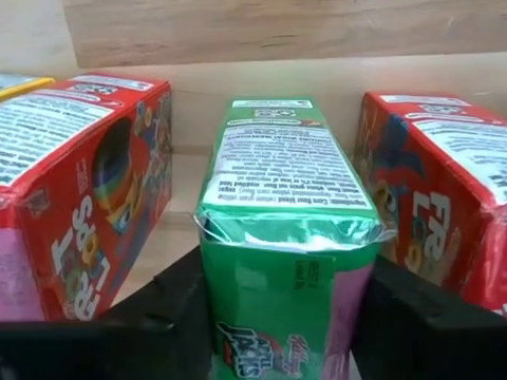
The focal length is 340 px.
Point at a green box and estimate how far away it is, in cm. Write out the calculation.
Position in the image: (285, 211)
Edge pixels: (201, 238), (380, 238)
Apparent span = 380 - 201 = 179 px
Physical span ≈ 3.7 cm
Depth = focal length · physical span / apparent span = 340 · 3.7 / 179 = 7.0 cm
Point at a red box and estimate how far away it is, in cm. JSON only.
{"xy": [41, 181], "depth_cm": 8.3}
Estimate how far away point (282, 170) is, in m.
0.087
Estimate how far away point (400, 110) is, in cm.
14.2
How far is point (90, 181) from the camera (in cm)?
10.7
